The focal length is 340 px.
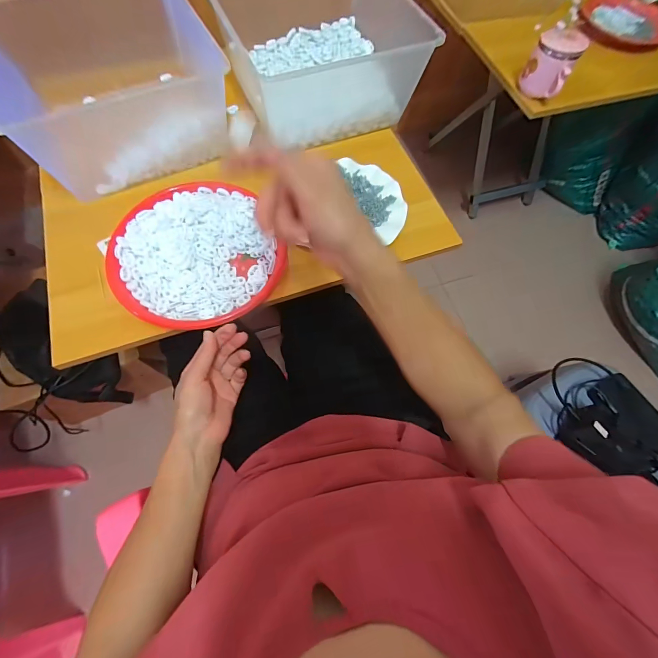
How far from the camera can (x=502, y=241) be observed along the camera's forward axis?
112.0cm

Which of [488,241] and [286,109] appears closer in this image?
[286,109]

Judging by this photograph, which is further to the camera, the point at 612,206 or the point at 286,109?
the point at 612,206

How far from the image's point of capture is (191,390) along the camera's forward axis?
0.346 m

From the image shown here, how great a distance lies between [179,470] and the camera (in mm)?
329

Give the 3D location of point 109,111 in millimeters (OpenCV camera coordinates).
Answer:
(-325, -322, 476)

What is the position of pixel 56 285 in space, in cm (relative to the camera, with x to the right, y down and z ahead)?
(-37.3, -6.0, 44.5)

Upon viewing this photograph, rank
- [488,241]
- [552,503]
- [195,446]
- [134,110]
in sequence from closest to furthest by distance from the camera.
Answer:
[552,503], [195,446], [134,110], [488,241]

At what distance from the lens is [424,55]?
502mm

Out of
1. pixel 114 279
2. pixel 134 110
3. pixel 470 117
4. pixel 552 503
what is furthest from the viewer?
pixel 470 117

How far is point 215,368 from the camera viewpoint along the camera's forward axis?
0.405 m

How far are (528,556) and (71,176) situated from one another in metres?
0.645

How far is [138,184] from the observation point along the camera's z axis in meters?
0.517

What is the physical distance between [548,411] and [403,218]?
0.434 meters

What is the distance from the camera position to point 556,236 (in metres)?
1.052

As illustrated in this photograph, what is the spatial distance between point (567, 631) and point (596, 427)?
0.481m

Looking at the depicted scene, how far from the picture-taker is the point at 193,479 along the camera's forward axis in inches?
13.07

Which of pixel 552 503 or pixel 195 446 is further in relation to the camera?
pixel 195 446

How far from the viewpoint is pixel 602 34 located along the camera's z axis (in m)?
0.753

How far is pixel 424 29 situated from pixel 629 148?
89.0cm

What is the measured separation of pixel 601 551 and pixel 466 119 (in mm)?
1154

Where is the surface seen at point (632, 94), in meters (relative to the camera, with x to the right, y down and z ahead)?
(0.716, -0.557, 0.809)

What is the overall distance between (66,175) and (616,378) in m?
0.930
